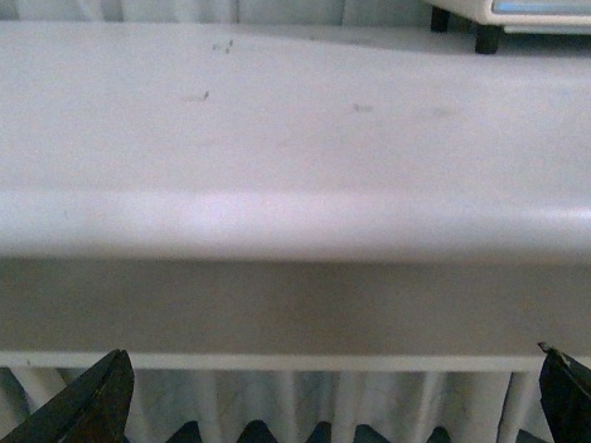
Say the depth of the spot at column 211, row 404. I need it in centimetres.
85.2
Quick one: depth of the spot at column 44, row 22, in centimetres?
56.5
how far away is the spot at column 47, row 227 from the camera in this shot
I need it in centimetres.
20.6
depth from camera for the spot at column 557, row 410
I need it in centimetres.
9.2
